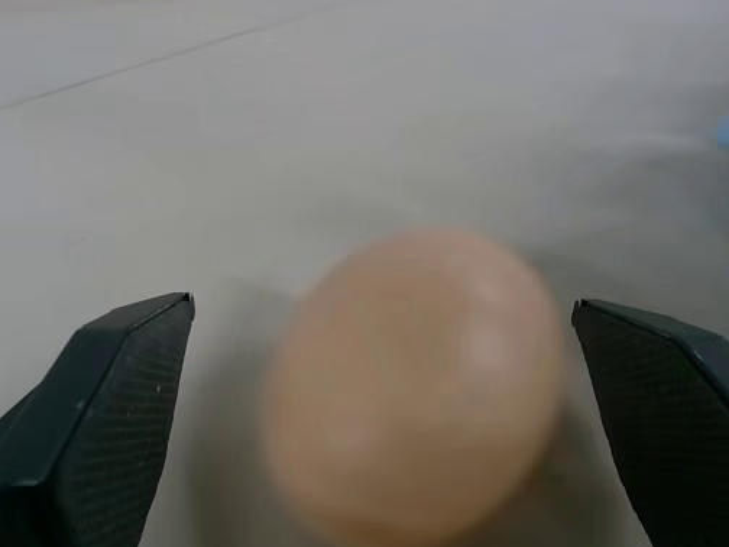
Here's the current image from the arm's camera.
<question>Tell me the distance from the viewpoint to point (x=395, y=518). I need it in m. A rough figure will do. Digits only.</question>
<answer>0.08</answer>
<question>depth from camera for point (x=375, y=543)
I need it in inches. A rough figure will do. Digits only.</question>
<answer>3</answer>
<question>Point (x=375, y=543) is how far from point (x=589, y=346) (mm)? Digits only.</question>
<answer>45</answer>
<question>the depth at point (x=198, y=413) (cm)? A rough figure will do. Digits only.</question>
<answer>10</answer>
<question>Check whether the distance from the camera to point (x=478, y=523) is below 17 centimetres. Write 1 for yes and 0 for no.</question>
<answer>1</answer>
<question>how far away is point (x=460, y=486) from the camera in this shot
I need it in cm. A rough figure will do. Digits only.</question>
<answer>7</answer>
